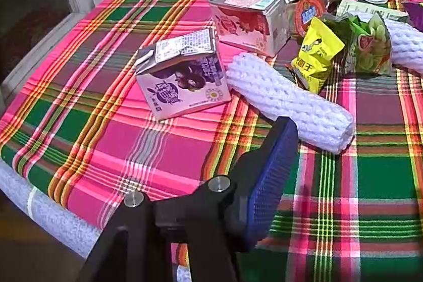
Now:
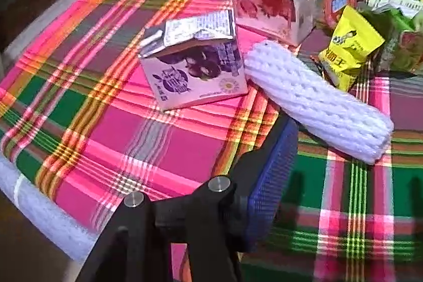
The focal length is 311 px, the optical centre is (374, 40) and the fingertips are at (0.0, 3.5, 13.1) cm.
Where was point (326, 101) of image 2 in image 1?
[295, 101]
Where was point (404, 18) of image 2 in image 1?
[361, 24]
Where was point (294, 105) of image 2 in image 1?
[269, 106]
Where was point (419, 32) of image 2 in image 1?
[374, 35]
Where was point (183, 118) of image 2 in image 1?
[176, 125]
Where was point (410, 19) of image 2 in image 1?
[366, 24]
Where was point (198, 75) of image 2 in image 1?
[186, 87]
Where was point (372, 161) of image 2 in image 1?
[338, 151]
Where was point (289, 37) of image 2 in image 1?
[266, 49]
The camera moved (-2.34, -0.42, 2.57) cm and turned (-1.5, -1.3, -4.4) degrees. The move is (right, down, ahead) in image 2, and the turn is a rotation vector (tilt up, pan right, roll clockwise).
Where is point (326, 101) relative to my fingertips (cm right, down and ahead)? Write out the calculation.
Match in image 1: (295, 101)
Lens distortion: too large to triangulate
Depth by eye ≈ 17.9 cm
Right of the camera ≈ -2.9 cm
Down from the camera ≈ 3.6 cm
Offset = (right, down, depth) − fingertips = (-2.9, 3.6, 17.9) − (0.0, 3.5, 13.1) = (-2.9, 0.1, 4.8) cm
Is that point where the fingertips would close? no
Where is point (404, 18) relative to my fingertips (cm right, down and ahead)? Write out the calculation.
Match in image 1: (361, 24)
Lens distortion: small
With the camera's turn undone = (361, 24) rotated by (1.5, 1.3, 4.4) degrees = (370, 15)
Parallax in x = 370 − 404 = -34 px
Pixels from centre = 370 − 374 = -4 px
Depth = (focal length × move right − pixels from centre × move ahead) / parallax = (311 × (-2.34) − (-4) × 2.57) / (-34) = (-727.74 − (-10.28)) / (-34) = -717.46 / (-34) = 21.1 cm
Right of the camera = (x − centre x) × depth / focal length = (404 − 374) × 21.1 / 311 = 2.0 cm
Down from the camera = (y − centre y) × depth / focal length = (18 − 40) × 21.1 / 311 = -1.5 cm
Offset = (right, down, depth) − fingertips = (2.0, -1.5, 21.1) − (0.0, 3.5, 13.1) = (2.0, -5.0, 8.0) cm
Is that point where the fingertips would close? no
